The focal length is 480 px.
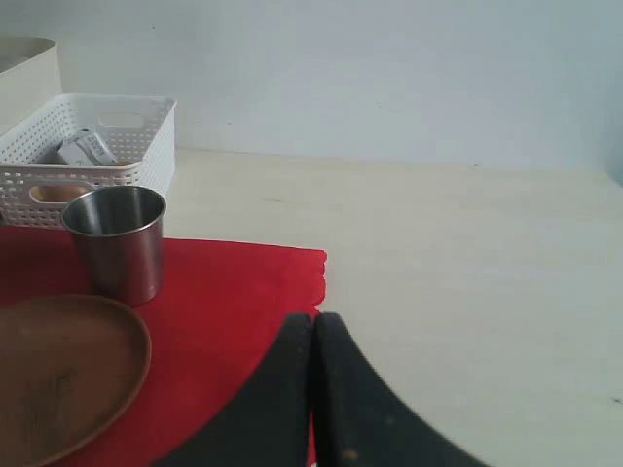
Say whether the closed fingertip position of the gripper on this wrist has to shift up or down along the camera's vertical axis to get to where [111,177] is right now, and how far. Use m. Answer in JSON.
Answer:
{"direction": "up", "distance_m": 0.067}

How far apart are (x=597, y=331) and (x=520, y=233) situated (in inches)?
6.06

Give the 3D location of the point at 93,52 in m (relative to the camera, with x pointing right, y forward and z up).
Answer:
(-0.282, 0.632, 0.212)

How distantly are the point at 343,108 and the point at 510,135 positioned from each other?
0.233 m

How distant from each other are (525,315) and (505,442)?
13.7cm

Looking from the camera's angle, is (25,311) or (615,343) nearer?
(25,311)

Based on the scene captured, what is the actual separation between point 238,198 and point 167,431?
1.038ft

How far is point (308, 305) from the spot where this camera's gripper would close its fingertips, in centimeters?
29.2

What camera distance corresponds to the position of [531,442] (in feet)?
1.050

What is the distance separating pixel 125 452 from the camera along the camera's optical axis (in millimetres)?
286

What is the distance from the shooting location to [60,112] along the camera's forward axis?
598 mm

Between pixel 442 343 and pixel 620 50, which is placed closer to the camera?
pixel 442 343

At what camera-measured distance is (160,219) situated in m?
0.376

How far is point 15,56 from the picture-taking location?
2.067 feet

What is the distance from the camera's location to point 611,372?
0.375 metres

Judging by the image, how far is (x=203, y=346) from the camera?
0.359 meters

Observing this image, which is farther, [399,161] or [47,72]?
[399,161]

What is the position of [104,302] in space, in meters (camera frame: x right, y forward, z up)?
(-0.159, 0.375, -0.068)

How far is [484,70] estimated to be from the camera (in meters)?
0.614

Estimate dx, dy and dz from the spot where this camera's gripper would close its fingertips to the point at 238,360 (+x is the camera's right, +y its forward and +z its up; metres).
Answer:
(-0.054, 0.230, -0.073)

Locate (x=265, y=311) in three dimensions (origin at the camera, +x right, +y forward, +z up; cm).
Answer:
(-3.7, 39.6, -8.1)

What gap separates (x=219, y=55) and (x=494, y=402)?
1.656ft

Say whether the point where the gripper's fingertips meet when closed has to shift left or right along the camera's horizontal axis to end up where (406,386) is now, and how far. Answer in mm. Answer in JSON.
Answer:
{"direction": "right", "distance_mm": 69}

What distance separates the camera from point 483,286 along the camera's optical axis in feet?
1.501

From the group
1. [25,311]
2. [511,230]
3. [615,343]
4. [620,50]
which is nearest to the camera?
[25,311]

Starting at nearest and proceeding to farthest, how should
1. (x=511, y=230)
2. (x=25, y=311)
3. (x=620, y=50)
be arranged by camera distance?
1. (x=25, y=311)
2. (x=511, y=230)
3. (x=620, y=50)

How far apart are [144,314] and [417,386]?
217 mm
